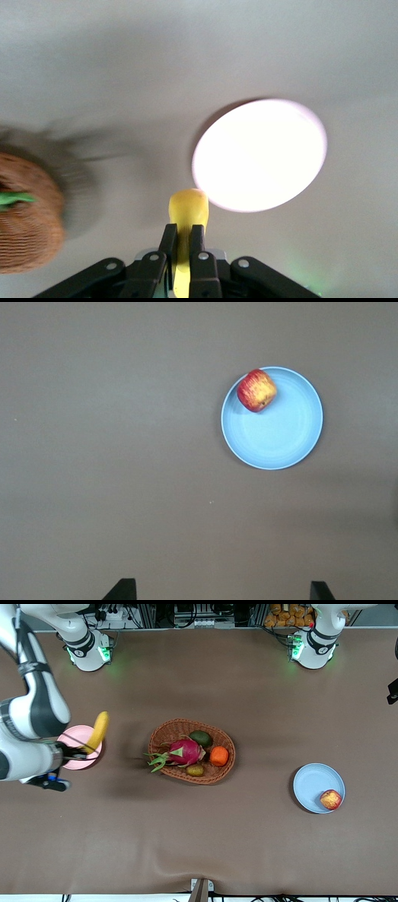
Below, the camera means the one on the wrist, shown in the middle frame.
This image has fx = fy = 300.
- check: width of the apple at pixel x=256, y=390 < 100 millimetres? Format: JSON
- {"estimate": true}
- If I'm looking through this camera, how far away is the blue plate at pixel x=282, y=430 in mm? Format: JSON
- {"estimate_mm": 602}
